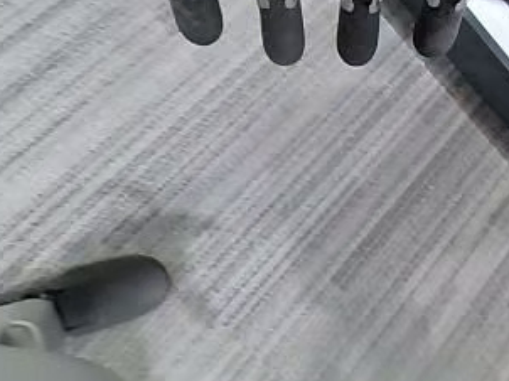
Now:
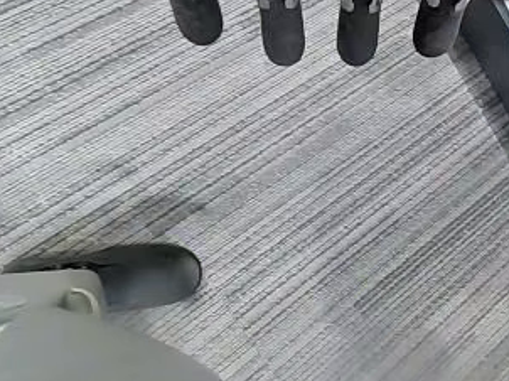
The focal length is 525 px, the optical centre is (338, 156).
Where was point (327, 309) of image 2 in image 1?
[305, 289]
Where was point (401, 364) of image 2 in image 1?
[389, 328]
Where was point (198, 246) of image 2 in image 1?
[160, 252]
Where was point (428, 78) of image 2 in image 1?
hidden
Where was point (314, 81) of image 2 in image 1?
[250, 65]
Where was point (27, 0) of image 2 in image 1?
out of view
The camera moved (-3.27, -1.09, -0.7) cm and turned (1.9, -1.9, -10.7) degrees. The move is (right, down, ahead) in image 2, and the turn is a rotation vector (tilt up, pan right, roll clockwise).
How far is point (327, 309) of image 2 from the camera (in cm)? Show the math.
In image 1: (305, 289)
Lens distortion: small
With the camera's turn undone = (305, 289) rotated by (-1.9, 1.9, 10.7) degrees = (296, 300)
Disparity in x = 296 - 327 = -31 px
Pixels from centre = 296 - 338 = -42 px
Depth = (focal length * move right - pixels from centre * move ahead) / disparity = (525 * (-3.27) - (-42) * (-0.7)) / (-31) = (-1716.75 - 29.4) / (-31) = -1746.15 / (-31) = 56.3 cm
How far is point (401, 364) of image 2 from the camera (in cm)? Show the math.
In image 1: (389, 328)
Lens distortion: small
With the camera's turn undone = (389, 328) rotated by (-1.9, 1.9, 10.7) degrees = (372, 356)
Disparity in x = 372 - 401 = -29 px
Pixels from centre = 372 - 338 = 34 px
Depth = (focal length * move right - pixels from centre * move ahead) / disparity = (525 * (-3.27) - 34 * (-0.7)) / (-29) = (-1716.75 - (-23.8)) / (-29) = -1692.95 / (-29) = 58.4 cm
